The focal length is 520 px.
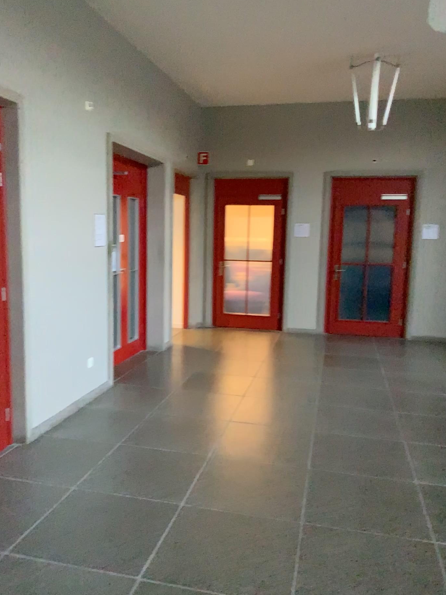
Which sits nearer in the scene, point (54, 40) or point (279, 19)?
point (54, 40)

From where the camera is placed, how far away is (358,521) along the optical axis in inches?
115

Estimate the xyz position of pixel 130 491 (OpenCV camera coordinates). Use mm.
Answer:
(-558, 1167, 3135)

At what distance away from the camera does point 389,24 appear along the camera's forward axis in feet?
15.0

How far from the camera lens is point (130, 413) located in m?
4.46

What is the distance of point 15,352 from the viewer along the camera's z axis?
3.69m

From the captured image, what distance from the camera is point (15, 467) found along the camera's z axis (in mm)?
3390

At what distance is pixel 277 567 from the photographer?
2500 millimetres

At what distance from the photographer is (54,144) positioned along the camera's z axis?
13.3 ft

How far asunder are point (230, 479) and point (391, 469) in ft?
3.69

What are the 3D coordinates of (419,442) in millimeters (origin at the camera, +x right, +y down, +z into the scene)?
(1497, 1109, 4003)

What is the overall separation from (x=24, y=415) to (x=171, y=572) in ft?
6.14

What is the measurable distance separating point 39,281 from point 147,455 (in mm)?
1538

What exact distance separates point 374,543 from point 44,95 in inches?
145

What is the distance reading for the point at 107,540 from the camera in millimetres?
2641

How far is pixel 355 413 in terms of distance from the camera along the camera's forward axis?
181 inches

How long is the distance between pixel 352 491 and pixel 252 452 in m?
0.78

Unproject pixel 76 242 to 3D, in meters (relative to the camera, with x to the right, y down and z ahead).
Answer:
(-1.29, -0.49, 4.54)

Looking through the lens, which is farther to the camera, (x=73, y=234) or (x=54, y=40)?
(x=73, y=234)

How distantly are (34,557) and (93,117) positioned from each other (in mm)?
3607
